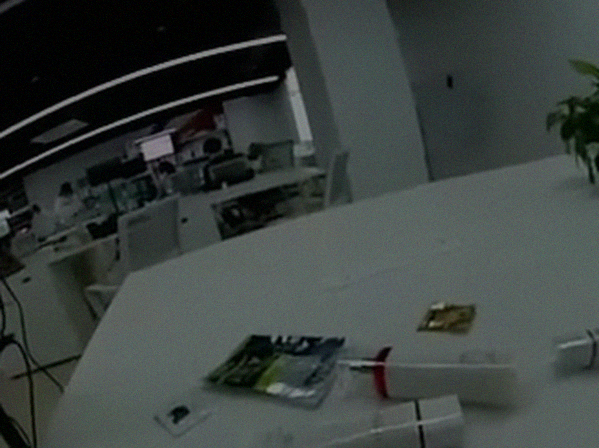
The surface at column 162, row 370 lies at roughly 47.9 cm from the camera.
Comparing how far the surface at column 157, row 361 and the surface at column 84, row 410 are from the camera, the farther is the surface at column 157, row 361.
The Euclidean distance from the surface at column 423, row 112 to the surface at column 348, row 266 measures 324.8 cm.
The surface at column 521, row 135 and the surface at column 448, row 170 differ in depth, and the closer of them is the surface at column 521, row 135.
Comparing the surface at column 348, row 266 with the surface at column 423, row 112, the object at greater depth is the surface at column 423, row 112.
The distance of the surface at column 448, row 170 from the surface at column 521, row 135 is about 92.4 cm.
